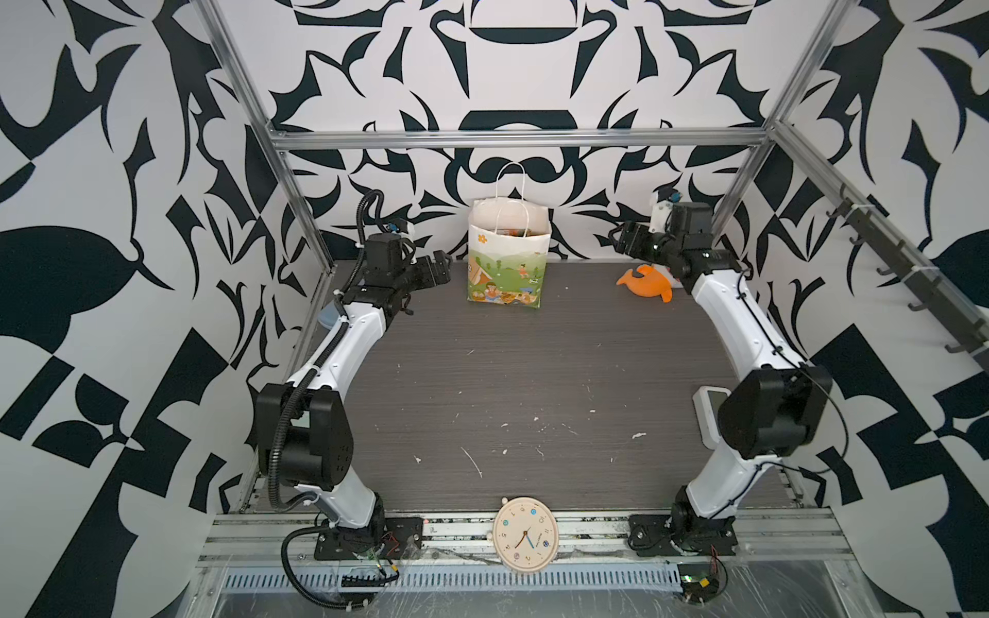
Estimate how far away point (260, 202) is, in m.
0.97
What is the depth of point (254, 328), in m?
0.92
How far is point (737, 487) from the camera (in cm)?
57.4
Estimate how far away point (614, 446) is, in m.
0.87
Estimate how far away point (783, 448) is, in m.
0.50
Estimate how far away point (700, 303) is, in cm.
61.4
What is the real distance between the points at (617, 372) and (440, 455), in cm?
48.4
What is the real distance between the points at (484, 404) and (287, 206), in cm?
75.9
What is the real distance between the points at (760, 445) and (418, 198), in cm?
95.7
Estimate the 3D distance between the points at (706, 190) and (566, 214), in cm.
38.8
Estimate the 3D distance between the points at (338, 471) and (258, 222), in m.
0.70
